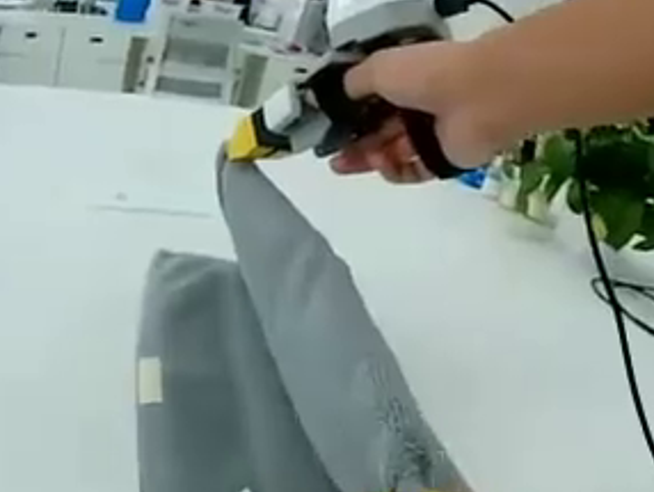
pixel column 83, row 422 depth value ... 25 cm.
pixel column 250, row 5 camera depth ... 563 cm.
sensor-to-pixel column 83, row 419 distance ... 25 cm.
